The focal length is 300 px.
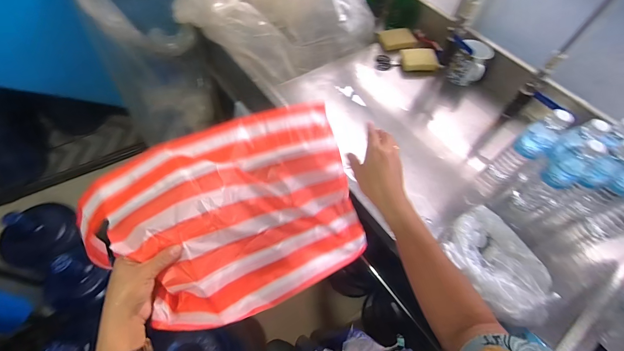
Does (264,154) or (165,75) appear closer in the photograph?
(264,154)

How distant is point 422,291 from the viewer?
0.432 m

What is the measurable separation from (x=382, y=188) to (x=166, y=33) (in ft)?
4.198

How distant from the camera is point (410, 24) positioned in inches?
40.06

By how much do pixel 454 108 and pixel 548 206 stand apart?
394 mm

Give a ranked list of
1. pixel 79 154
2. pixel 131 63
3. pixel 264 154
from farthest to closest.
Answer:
pixel 79 154, pixel 131 63, pixel 264 154

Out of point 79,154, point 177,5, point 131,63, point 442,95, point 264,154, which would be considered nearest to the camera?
point 264,154

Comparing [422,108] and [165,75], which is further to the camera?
[165,75]

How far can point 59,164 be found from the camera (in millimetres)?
1648

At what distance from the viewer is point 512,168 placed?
0.682 m

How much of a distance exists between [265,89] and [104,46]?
795 mm

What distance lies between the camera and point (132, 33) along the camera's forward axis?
3.805ft

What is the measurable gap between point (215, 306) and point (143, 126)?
1.276 metres

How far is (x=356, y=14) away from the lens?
2.999 feet

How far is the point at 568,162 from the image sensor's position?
0.616 metres

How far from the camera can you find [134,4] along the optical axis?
4.297 ft

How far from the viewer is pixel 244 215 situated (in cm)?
49.1

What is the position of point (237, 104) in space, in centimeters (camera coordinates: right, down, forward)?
(-29.6, -28.5, 118.3)

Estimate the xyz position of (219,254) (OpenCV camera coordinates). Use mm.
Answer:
(-141, 120, 451)

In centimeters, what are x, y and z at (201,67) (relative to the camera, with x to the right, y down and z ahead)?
(-49.3, -48.0, 131.7)

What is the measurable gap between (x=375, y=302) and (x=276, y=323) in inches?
16.94

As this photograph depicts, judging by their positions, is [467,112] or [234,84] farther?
[234,84]

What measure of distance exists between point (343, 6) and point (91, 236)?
848 millimetres
